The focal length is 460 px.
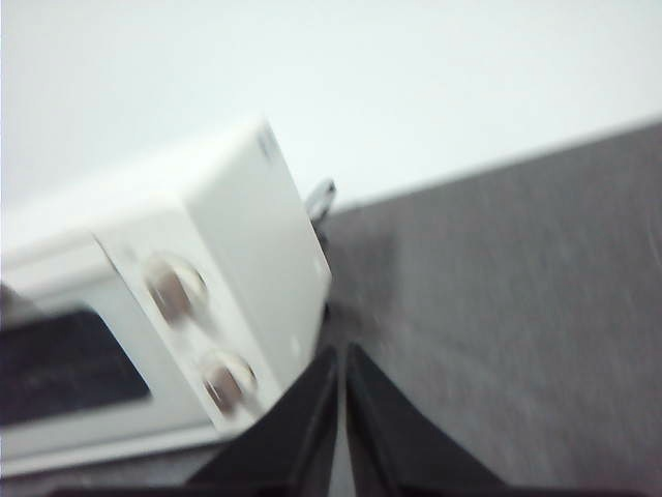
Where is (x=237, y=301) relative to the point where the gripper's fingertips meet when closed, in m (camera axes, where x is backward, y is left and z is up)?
(-0.174, 0.066, -0.005)

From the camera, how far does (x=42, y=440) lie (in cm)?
39.2

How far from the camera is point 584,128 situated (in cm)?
66.3

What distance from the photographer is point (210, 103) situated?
0.716 meters

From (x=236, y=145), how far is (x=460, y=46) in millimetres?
409

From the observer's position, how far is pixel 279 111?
2.324ft

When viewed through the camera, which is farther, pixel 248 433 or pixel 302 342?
pixel 302 342

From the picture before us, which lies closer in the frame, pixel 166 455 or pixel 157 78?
pixel 166 455

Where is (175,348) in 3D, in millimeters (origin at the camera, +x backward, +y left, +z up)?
(-318, 112, -69)

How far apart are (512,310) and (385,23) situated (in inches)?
16.91

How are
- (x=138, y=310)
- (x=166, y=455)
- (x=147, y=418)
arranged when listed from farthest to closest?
(x=166, y=455)
(x=147, y=418)
(x=138, y=310)

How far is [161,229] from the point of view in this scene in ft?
0.904

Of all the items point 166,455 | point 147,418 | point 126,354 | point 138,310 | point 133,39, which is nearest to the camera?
point 138,310

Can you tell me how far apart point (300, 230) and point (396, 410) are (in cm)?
37.0

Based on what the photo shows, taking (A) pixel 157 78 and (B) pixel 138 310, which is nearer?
(B) pixel 138 310

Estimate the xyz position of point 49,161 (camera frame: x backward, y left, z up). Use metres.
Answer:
(-0.806, 0.499, 0.148)

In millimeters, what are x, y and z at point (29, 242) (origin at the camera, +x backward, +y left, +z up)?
(-296, 196, 3)

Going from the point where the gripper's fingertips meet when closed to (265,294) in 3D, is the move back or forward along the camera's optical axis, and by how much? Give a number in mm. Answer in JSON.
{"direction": "forward", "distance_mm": 215}

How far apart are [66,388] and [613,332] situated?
41.5 centimetres

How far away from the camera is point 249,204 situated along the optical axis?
1.153 ft

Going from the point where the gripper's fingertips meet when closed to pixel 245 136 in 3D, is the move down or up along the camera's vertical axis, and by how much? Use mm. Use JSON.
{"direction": "up", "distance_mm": 122}

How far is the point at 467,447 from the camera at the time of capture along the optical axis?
0.997ft

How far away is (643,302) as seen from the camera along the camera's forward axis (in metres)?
0.362

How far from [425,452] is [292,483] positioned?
0.021 meters

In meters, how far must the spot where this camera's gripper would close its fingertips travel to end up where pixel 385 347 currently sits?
0.306

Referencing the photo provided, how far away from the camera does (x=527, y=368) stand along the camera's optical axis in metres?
0.345

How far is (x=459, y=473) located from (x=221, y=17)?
2.321 ft
